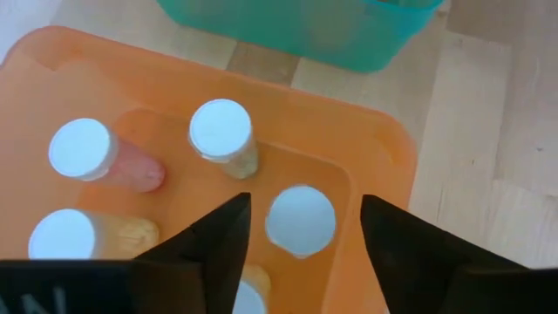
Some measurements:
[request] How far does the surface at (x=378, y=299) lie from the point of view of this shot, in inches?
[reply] The surface at (x=378, y=299) sits about 6.3 in away.
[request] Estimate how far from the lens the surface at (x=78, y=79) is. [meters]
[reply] Estimated at 0.148 m.
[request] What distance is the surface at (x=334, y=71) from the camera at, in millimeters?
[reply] About 196 mm from the camera.
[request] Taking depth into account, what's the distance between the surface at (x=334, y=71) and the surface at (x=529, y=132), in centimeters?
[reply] 13.3 cm
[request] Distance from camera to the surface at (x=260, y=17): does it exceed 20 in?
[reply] no
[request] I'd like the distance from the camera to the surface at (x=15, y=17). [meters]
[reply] Its depth is about 0.216 m.
